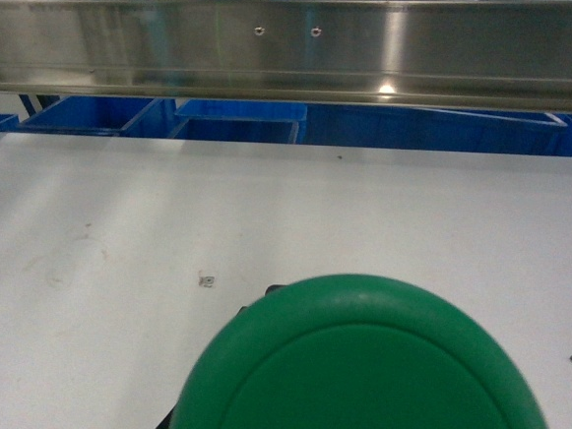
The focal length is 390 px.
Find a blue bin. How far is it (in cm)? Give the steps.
Pixel: (360, 126)
Edges: (307, 124), (562, 135)
Span in pixels = sqrt((562 - 307)**2 + (135 - 124)**2) = 255 px
True span ~ 48.1 cm
Depth = focal length * true span / span in pixels = 390 * 48.1 / 255 = 73.6 cm
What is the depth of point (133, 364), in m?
0.30
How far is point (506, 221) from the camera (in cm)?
41.1
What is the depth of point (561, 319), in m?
0.33
